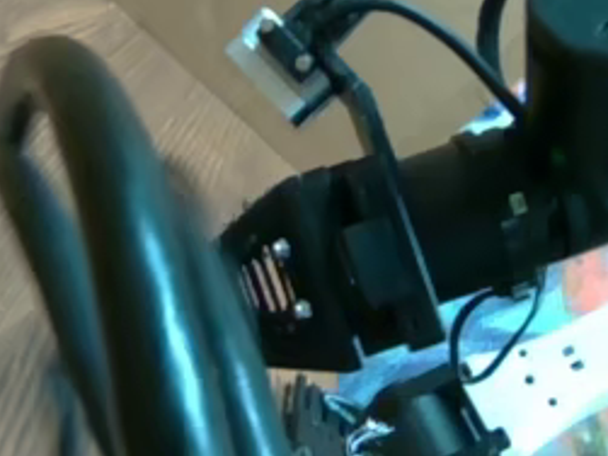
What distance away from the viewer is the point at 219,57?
96.9cm

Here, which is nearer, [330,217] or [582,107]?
[582,107]

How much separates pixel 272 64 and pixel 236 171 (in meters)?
0.605

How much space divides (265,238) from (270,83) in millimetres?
60

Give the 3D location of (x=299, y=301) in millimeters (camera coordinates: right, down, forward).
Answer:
(-1, 25, 269)

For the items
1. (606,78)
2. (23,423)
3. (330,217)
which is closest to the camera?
(606,78)

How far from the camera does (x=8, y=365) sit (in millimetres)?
477

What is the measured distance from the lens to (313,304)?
26.4 centimetres

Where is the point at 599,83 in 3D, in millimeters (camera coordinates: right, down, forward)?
(86, -42, 222)

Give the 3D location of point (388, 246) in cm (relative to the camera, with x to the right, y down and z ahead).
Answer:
(2.8, 0.6, 25.8)

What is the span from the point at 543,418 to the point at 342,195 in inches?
10.39

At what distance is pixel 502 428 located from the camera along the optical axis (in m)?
0.454

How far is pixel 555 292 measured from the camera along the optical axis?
1127 millimetres

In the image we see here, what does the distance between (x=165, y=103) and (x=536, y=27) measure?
2.247ft

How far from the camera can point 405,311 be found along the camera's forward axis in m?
0.258

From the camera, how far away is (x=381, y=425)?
465 mm

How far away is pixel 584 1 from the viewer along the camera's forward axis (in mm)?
220

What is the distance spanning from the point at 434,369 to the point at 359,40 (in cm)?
56.7

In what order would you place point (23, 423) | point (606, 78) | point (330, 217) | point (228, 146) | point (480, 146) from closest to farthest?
point (606, 78)
point (330, 217)
point (480, 146)
point (23, 423)
point (228, 146)

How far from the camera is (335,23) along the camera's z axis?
288 millimetres

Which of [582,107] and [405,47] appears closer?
[582,107]

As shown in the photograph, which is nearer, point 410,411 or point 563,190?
point 563,190

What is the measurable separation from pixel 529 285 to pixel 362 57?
0.706 m
